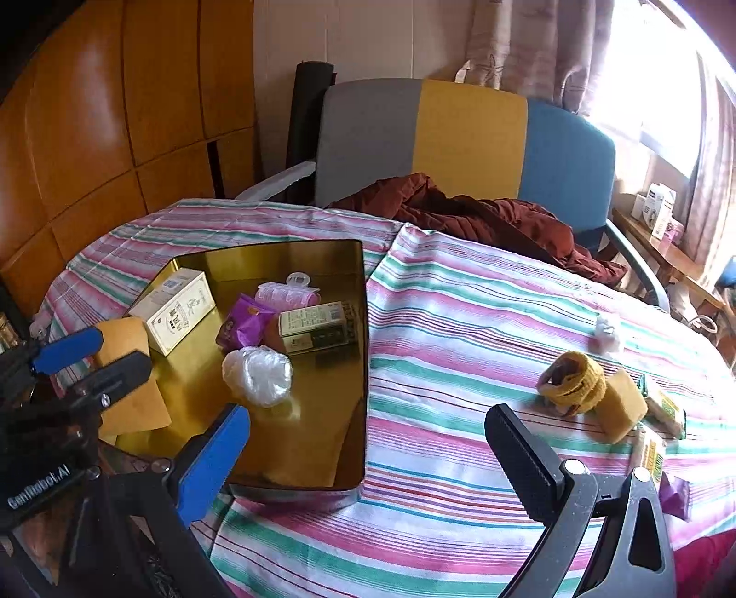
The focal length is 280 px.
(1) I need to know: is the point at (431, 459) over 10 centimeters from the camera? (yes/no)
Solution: yes
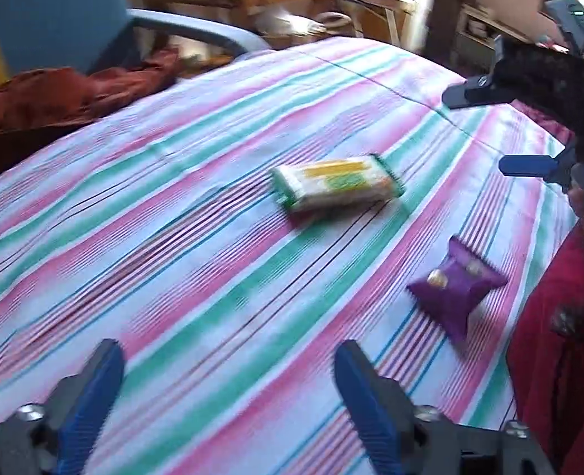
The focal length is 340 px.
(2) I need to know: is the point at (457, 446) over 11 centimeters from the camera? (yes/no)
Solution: no
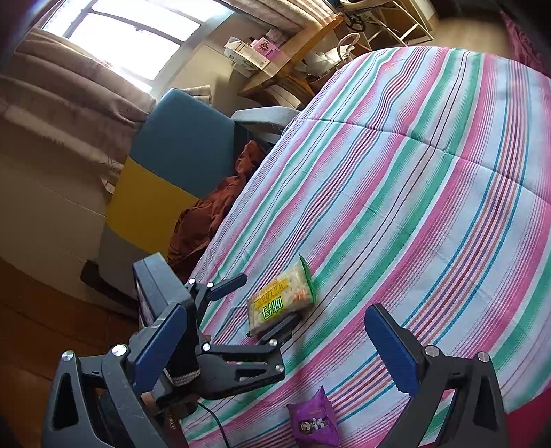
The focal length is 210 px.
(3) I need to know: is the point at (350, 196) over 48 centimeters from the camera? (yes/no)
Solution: no
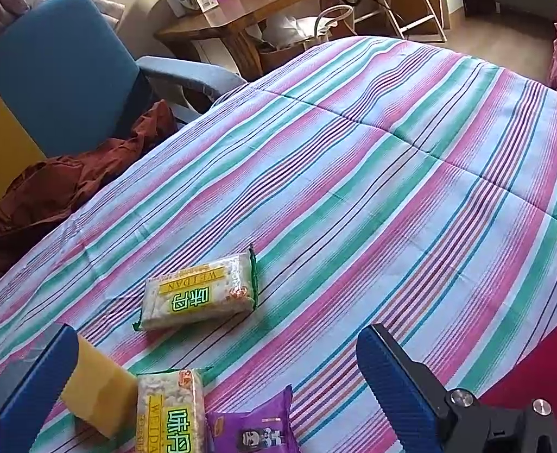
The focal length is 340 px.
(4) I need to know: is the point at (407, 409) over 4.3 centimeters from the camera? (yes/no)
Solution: yes
